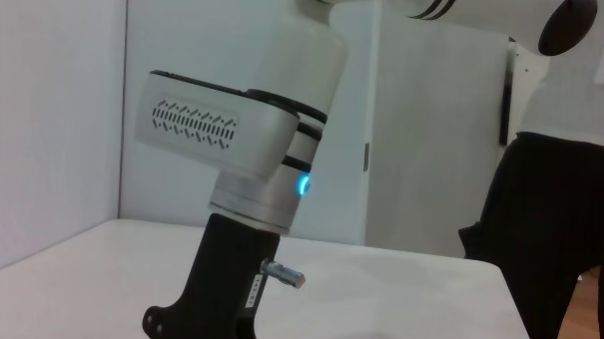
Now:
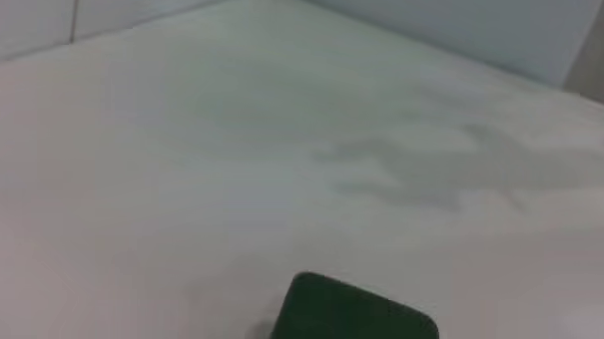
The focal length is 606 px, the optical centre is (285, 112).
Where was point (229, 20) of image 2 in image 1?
[74, 253]
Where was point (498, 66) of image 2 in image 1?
[309, 237]
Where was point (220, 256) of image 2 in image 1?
out of view
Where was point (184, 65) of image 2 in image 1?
[29, 298]
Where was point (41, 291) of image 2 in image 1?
out of view
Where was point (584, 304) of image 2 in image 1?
out of view
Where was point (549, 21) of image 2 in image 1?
[333, 194]
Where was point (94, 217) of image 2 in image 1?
out of view
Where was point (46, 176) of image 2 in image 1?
out of view
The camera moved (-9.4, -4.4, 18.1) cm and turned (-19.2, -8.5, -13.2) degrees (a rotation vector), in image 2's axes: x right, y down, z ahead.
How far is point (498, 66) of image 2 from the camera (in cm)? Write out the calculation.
Match in image 1: (309, 237)
Lens distortion: small
Without the rotation = (309, 237) rotated by (19.2, 8.5, 13.2) degrees = (393, 46)
Disparity in x = 393 - 498 = -105 px
Pixels from centre = 393 - 285 = 108 px
Depth = (focal length × move right - pixels from centre × move ahead) / disparity = (606 × (-9.4) - 108 × 18.1) / (-105) = (-5696.4 - 1954.8) / (-105) = -7651.2 / (-105) = 72.9 cm
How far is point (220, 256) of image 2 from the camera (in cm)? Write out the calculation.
Match in image 1: out of view, so can't triangulate
Estimated depth ≈ 30.3 cm
